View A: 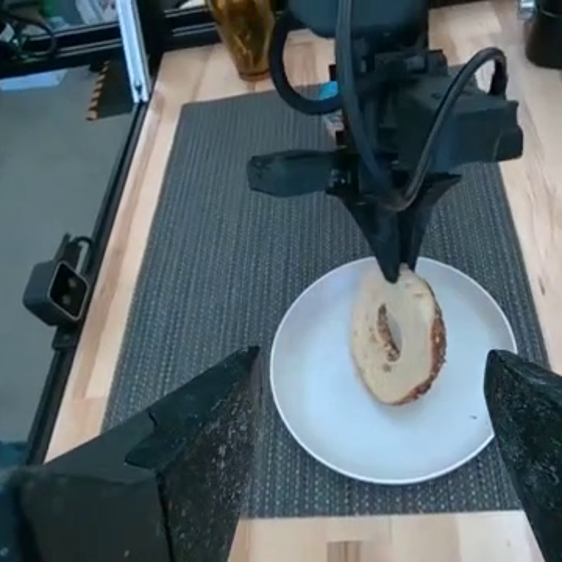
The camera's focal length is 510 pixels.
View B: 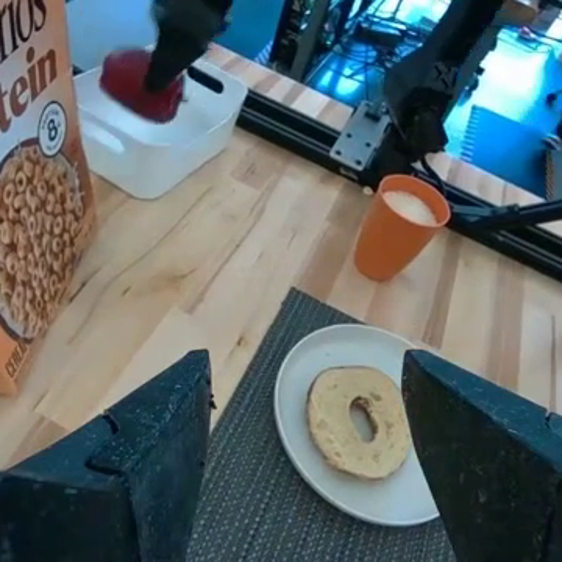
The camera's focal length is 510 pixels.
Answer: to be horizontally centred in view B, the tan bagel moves left.
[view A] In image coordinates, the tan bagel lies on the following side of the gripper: right.
